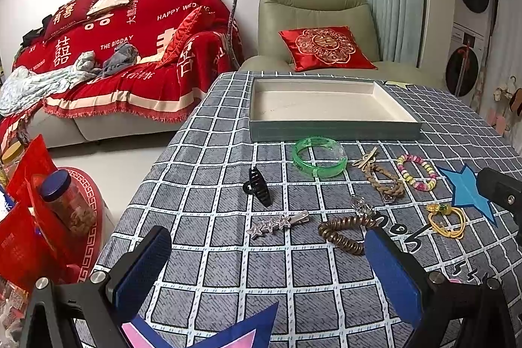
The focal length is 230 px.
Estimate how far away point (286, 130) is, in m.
0.336
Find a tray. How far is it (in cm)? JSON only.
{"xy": [288, 110], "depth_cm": 42.5}
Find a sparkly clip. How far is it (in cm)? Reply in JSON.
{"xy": [282, 222], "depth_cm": 22.8}
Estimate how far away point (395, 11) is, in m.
1.066
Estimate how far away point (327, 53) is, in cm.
101.8
